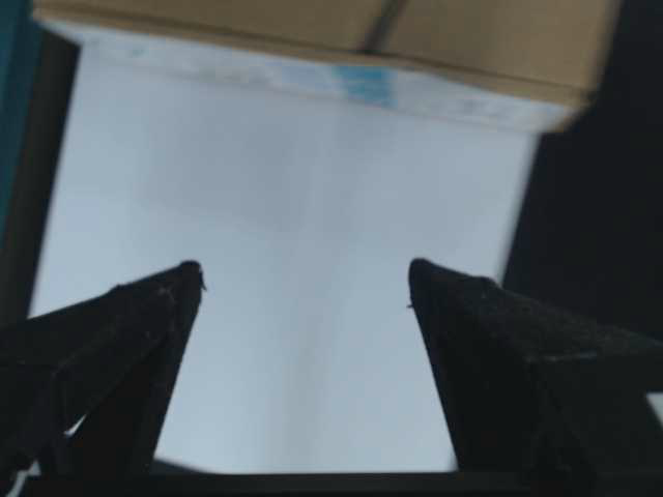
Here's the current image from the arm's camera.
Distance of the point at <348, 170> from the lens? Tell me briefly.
The range from the camera to the point at <348, 170> is 32.3 centimetres.
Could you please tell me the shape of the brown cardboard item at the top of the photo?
Rectangular, with straight edges
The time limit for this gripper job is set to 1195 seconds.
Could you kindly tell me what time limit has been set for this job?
The time limit for this job is 1195 seconds.
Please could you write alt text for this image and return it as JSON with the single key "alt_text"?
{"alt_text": "Two dark gripper fingers above a pale flat surface, with a brown cardboard item along the top edge."}
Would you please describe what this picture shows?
A blurry close-up from a gripper's camera shows two dark fingers over a plain pale surface, with a brown cardboard item with a white and blue edge at the top.
